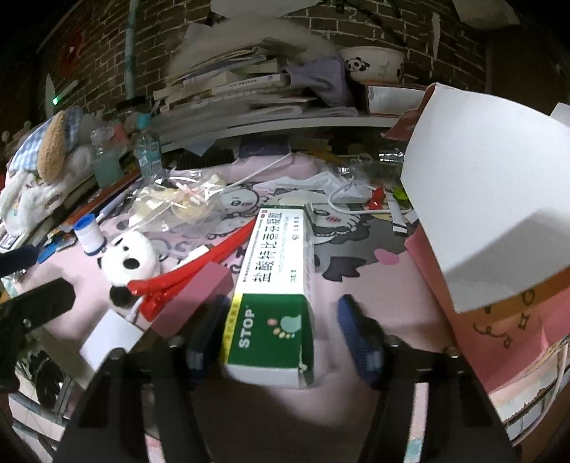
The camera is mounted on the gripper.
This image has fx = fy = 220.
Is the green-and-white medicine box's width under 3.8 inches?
yes
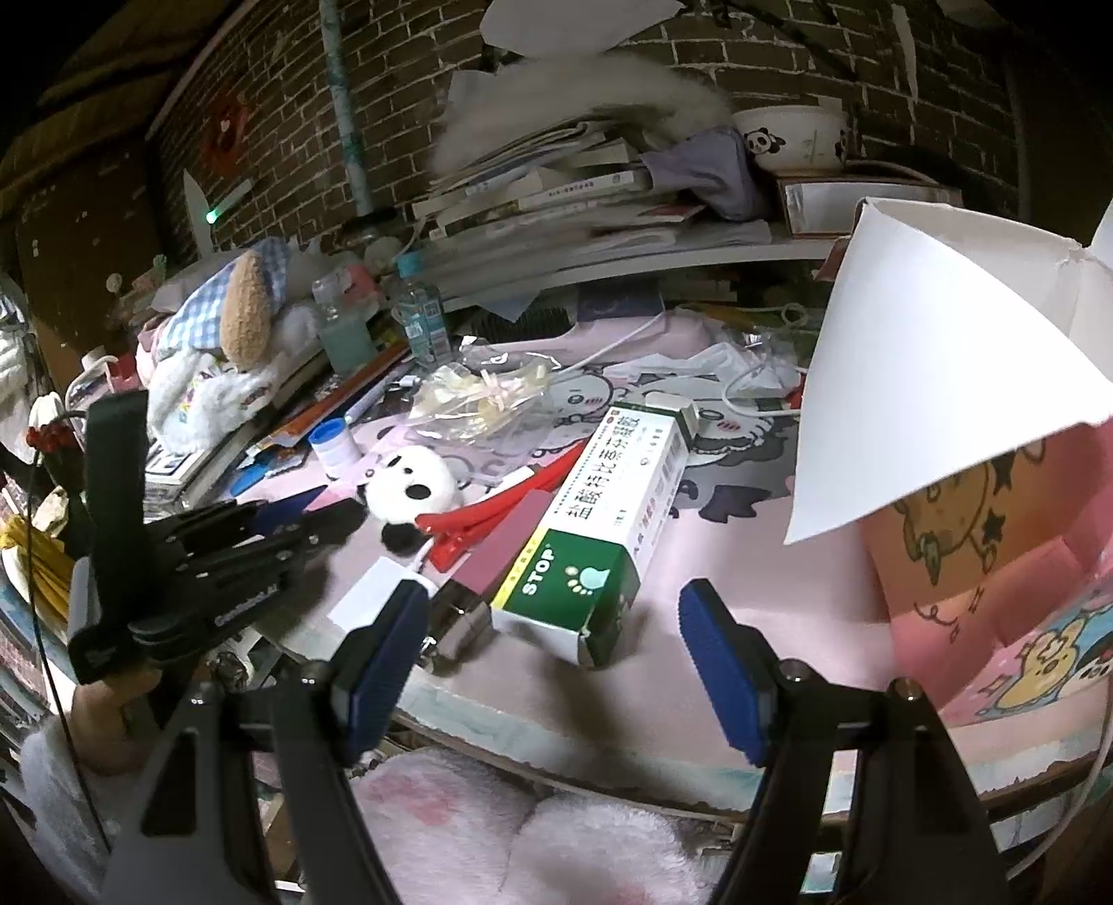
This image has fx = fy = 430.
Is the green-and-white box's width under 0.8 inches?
no
